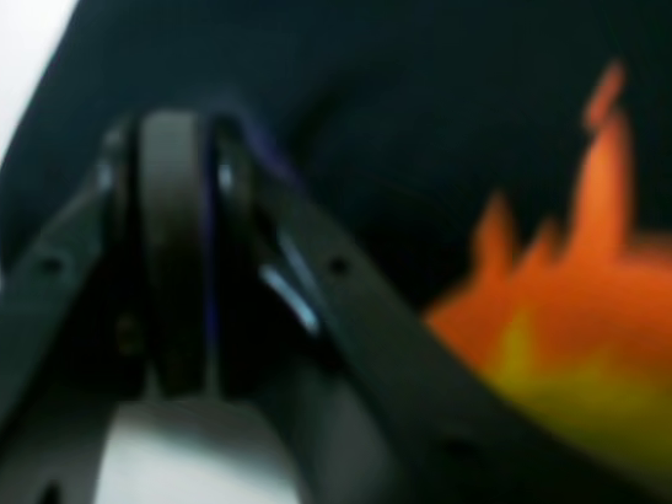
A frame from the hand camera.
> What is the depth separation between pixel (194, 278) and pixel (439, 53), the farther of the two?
10.0 centimeters.
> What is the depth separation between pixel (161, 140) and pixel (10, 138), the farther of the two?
10.3 centimeters.
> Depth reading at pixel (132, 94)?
20.2 centimeters.
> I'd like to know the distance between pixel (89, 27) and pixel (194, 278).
15.3 centimeters.
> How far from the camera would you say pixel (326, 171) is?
18.9 centimeters.
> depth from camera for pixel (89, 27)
21.2 centimeters.
